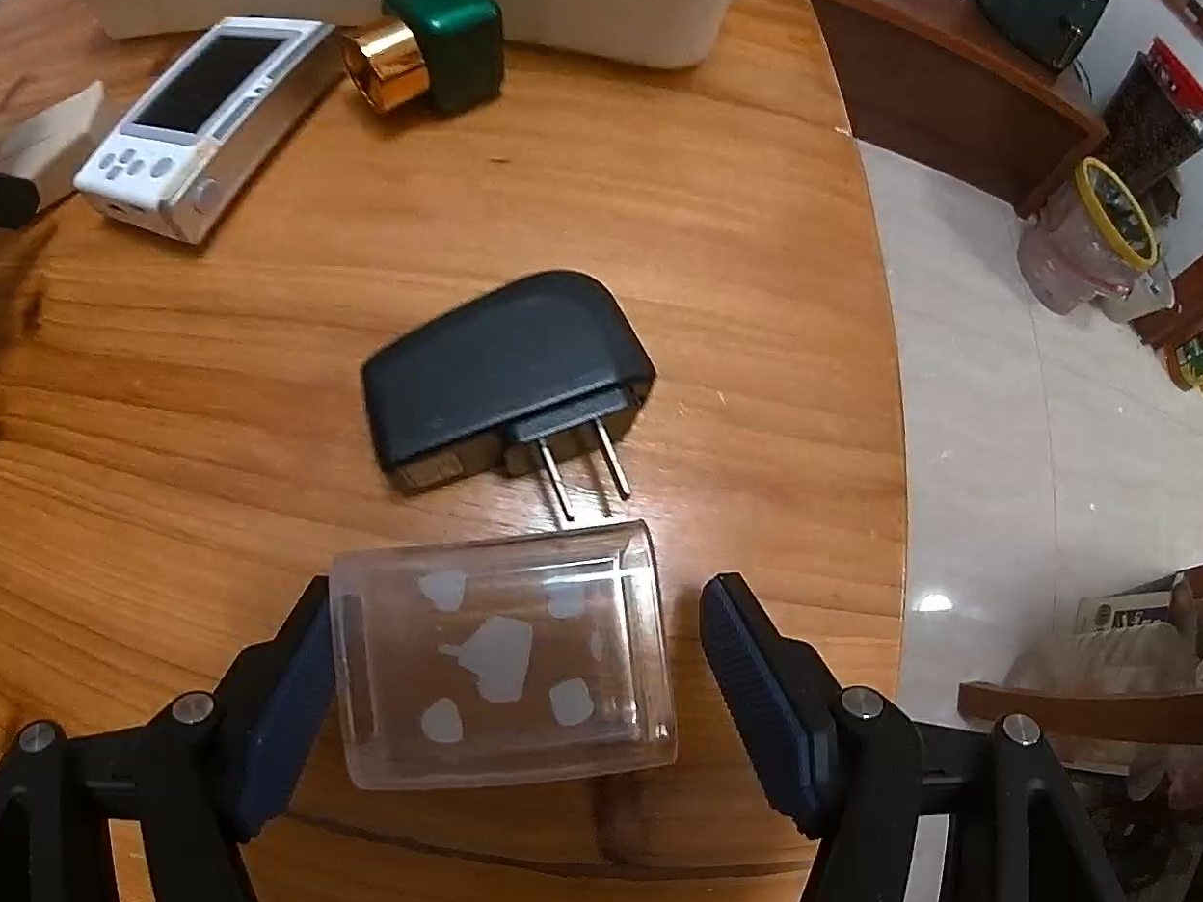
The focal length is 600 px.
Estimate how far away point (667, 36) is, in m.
0.16
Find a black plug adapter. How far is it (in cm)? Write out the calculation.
Position in the image: (501, 364)
Edges: (374, 451), (653, 363)
Apparent span = √((653 − 374)² + (451 − 363)²) = 293 px
Real span ≈ 5.7 cm
Depth = focal length × real span ÷ apparent span = 600 × 5.7 ÷ 293 = 11.7 cm
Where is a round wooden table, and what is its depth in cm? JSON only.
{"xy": [135, 422], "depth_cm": 13.4}
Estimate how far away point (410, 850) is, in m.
0.10
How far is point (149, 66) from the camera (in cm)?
18.4
